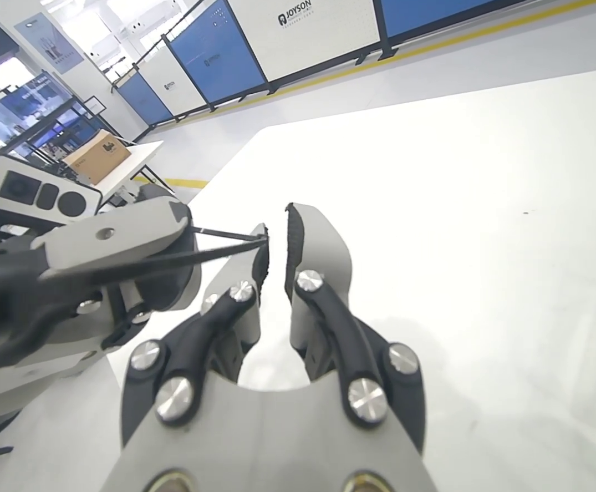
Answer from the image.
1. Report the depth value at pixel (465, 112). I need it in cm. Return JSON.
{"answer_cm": 33.4}
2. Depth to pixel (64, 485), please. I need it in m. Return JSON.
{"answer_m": 1.127}
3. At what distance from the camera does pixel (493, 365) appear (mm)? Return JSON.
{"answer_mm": 188}
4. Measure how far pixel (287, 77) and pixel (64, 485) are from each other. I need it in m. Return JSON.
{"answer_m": 3.396}
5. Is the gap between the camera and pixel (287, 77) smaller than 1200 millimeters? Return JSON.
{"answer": false}
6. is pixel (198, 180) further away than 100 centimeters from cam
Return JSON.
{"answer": true}
